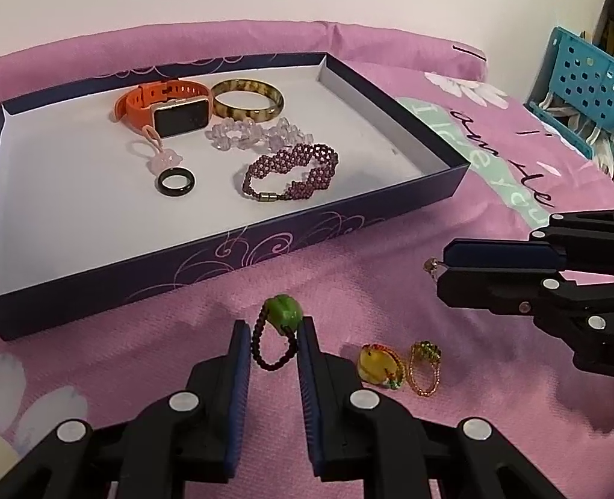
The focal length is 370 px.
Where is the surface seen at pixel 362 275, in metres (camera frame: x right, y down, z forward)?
(0.029, 0.014, 0.193)

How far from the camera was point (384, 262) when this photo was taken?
0.664 ft

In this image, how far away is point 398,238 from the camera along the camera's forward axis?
218mm

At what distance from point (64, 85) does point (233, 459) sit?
273 millimetres

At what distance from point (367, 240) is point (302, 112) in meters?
0.138

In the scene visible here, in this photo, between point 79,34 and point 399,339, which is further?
point 79,34

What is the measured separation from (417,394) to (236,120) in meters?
0.218

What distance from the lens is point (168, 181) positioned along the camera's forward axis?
0.206m

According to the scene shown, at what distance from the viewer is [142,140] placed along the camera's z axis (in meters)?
0.226

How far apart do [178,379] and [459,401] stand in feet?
0.415

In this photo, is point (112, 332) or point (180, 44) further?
point (180, 44)

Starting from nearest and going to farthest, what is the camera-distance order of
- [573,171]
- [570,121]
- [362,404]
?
[362,404]
[573,171]
[570,121]

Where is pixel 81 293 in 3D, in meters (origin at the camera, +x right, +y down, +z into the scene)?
(-0.090, 0.019, 0.129)

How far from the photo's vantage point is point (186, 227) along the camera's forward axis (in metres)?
0.187

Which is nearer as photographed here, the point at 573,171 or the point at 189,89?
the point at 189,89

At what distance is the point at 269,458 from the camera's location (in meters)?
0.124

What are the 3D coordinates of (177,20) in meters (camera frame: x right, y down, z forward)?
(-0.123, -0.226, 0.298)

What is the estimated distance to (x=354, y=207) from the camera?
0.191 metres

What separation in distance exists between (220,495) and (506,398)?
0.142m

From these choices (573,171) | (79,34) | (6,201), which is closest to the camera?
(6,201)

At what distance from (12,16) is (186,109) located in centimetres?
21.0

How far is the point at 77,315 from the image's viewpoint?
0.137m

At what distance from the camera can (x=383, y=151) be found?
27.8 cm
